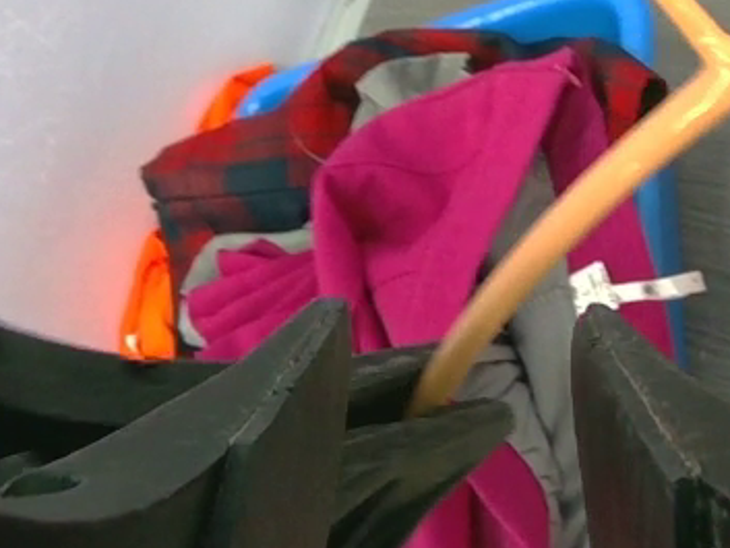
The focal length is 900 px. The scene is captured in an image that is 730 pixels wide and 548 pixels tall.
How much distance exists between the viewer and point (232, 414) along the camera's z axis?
9.8 centimetres

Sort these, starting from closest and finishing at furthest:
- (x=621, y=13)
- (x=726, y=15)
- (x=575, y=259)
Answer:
(x=575, y=259), (x=621, y=13), (x=726, y=15)

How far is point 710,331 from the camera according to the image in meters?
0.511

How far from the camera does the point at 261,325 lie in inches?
20.25

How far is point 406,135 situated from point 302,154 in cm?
8.5

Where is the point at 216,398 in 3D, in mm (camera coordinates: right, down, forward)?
(-16, 14, 104)

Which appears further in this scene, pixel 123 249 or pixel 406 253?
pixel 123 249

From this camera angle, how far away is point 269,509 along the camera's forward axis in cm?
9.4

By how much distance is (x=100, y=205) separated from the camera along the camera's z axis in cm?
76.5

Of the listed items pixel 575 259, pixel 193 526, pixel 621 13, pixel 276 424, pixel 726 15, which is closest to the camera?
pixel 193 526

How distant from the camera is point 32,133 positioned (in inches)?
27.86

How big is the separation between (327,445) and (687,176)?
0.476m

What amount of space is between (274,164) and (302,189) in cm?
2.5

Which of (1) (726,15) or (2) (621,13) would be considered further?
(1) (726,15)

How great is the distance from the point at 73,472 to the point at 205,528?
0.017 metres

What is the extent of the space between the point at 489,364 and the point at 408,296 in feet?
0.156

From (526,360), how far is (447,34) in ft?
0.761

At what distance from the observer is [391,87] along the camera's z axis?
0.517 m

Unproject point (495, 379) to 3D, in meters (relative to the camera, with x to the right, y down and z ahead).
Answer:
(0.057, 0.045, 0.384)

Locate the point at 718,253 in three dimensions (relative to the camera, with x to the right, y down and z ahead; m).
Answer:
(0.214, -0.012, 0.521)

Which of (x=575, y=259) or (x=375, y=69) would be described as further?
(x=375, y=69)

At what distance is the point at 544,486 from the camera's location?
371mm

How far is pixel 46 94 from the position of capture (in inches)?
27.88
